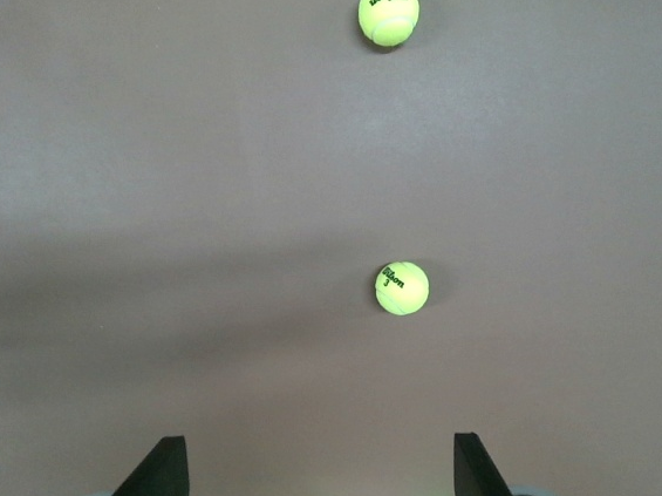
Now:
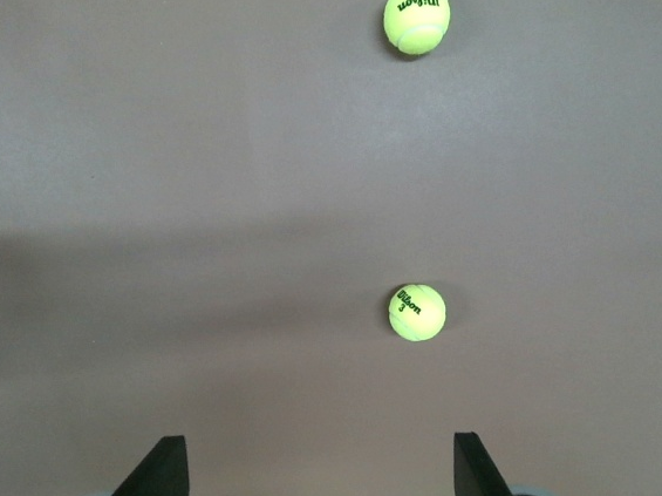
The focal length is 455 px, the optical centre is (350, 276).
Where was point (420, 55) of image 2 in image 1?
[393, 47]
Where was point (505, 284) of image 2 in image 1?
[486, 260]
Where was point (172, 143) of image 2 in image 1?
[169, 138]
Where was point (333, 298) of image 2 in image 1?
[323, 278]
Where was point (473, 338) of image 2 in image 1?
[458, 313]
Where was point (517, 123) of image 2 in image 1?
[488, 107]
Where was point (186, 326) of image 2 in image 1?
[187, 310]
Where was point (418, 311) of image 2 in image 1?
[402, 285]
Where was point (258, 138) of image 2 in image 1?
[247, 130]
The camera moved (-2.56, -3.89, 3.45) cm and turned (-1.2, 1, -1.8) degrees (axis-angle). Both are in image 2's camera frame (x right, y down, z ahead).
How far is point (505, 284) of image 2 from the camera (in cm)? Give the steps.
Same point in image 1: (486, 260)
Lens distortion: small
Corrected for the turn = (486, 260) rotated by (1.2, -1, 1.8) degrees = (478, 255)
Parallax in y = 255 - 284 = -29 px
Pixels from centre = 255 - 276 = -21 px
Depth = (focal length · move down - pixels from centre · move ahead) / parallax = (455 · (-3.89) - (-21) · 3.45) / (-29) = (-1769.95 - (-72.45)) / (-29) = -1697.5 / (-29) = 58.5 cm
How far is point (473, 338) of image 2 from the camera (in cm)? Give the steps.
Same point in image 1: (458, 313)
Lens distortion: small
Corrected for the turn = (458, 313) rotated by (1.2, -1, 1.8) degrees = (448, 307)
Parallax in y = 307 - 338 = -31 px
Pixels from centre = 307 - 276 = 31 px
Depth = (focal length · move down - pixels from centre · move ahead) / parallax = (455 · (-3.89) - 31 · 3.45) / (-31) = (-1769.95 - 106.95) / (-31) = -1876.9 / (-31) = 60.5 cm
